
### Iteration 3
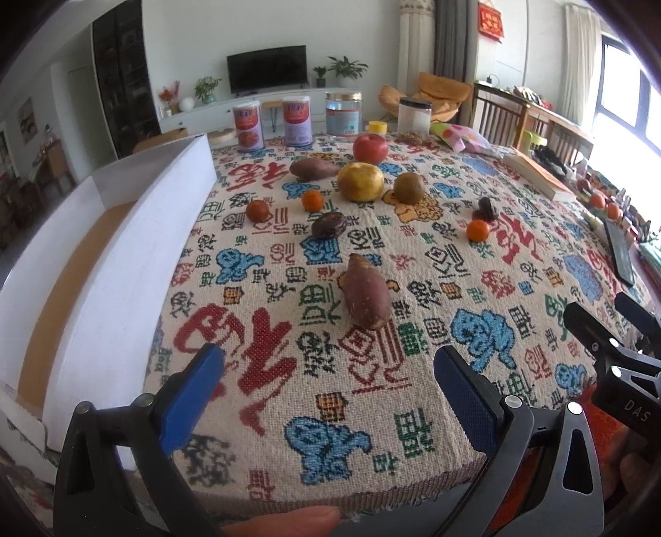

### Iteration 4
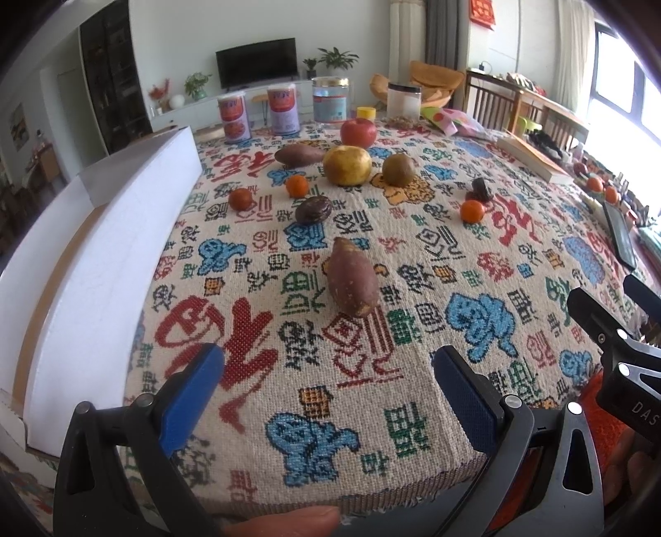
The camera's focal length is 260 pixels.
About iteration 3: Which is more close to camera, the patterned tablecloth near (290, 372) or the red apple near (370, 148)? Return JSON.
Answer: {"answer": "patterned tablecloth"}

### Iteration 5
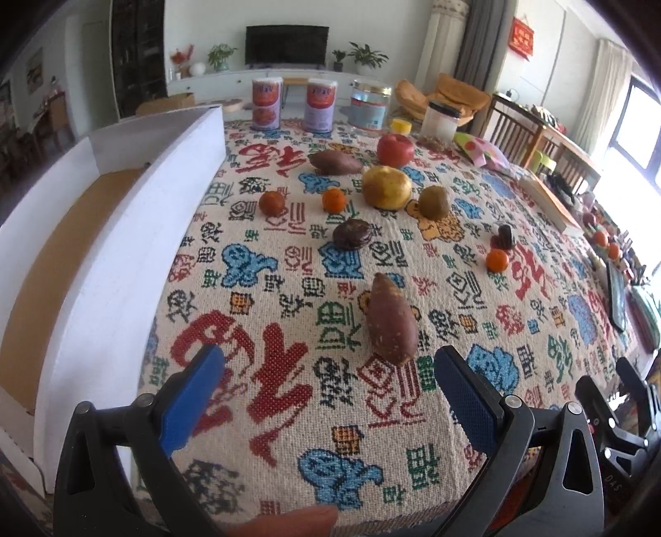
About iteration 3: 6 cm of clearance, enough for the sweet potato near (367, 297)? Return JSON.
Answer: {"answer": true}
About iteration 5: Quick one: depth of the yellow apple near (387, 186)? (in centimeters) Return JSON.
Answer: {"answer_cm": 29}
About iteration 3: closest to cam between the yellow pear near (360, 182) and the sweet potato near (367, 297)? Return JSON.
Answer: {"answer": "sweet potato"}
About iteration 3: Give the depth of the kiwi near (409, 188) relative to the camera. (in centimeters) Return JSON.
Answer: {"answer_cm": 33}
